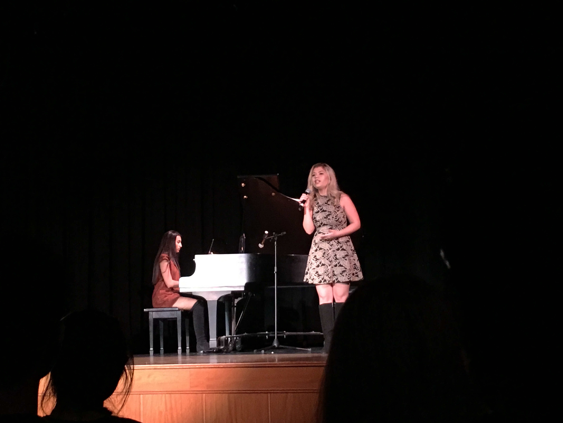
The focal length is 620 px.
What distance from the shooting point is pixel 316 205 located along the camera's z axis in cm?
469

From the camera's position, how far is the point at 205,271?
18.0 feet

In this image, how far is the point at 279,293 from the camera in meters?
6.58

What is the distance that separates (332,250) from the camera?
454 cm

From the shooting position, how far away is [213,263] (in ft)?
18.0

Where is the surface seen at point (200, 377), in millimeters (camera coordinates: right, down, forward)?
(-405, 833, 3109)

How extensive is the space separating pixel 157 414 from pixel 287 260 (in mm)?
2681

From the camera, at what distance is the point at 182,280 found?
18.0 feet

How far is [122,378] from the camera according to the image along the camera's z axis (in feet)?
9.24

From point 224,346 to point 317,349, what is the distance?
84cm

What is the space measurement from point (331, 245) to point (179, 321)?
195 centimetres

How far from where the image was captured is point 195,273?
5516 mm

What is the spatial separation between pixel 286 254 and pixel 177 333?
49.8 inches

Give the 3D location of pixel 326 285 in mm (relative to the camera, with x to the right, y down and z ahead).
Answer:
(331, 541, 4547)

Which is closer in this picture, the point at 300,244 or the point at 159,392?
the point at 159,392

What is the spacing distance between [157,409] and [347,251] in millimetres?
1984

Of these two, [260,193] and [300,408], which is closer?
[300,408]

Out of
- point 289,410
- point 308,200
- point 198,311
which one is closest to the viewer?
point 289,410

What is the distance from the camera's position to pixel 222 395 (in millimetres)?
3027

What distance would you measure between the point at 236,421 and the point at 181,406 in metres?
0.31

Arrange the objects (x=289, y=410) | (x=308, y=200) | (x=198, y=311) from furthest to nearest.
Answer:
(x=198, y=311), (x=308, y=200), (x=289, y=410)

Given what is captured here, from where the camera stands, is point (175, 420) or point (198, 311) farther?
point (198, 311)

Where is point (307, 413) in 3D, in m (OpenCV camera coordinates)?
(0.12, 0.95, 2.92)
